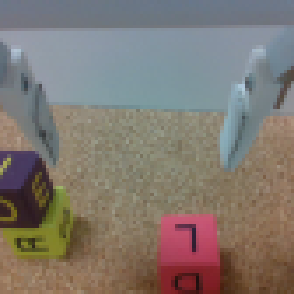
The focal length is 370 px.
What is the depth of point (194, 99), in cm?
36.9
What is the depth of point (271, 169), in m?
0.295
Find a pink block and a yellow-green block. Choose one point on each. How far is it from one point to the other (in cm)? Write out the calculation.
Pink block: pixel (187, 250), depth ≈ 20.5 cm
Yellow-green block: pixel (43, 229), depth ≈ 23.0 cm
Gap across the image ≈ 8.7 cm
Depth gap = 23.0 - 20.5 = 2.5 cm
Distance = sqrt(gap across the image^2 + depth gap^2) = sqrt(8.7^2 + 2.5^2) = 9.1 cm
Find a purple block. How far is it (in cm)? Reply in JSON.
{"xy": [26, 180], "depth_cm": 21.0}
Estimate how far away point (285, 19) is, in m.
0.368
